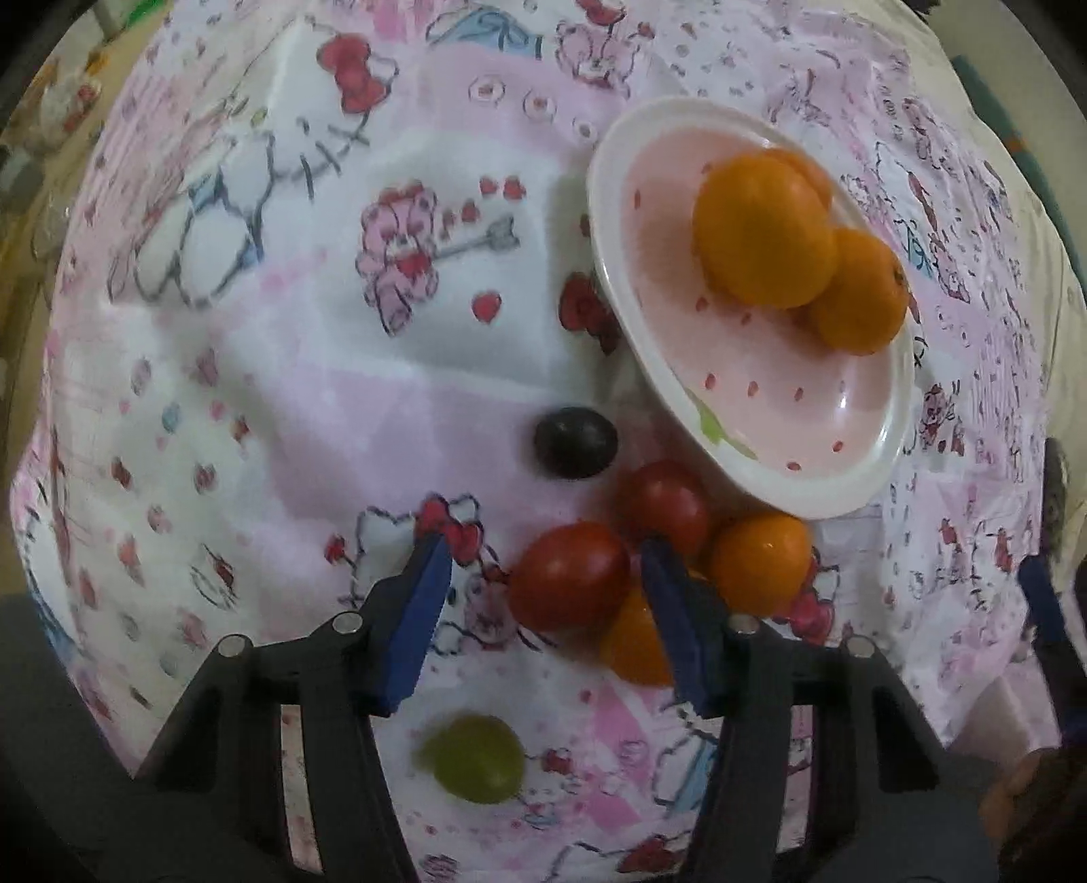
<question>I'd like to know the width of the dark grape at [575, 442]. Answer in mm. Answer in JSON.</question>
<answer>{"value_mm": 27}</answer>
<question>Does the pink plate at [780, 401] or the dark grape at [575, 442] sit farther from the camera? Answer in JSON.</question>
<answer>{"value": "pink plate"}</answer>
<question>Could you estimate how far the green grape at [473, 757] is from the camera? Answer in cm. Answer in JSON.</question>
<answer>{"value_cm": 9.9}</answer>
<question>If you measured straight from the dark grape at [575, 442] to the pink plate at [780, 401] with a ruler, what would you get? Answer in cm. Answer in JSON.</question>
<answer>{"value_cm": 10.4}</answer>
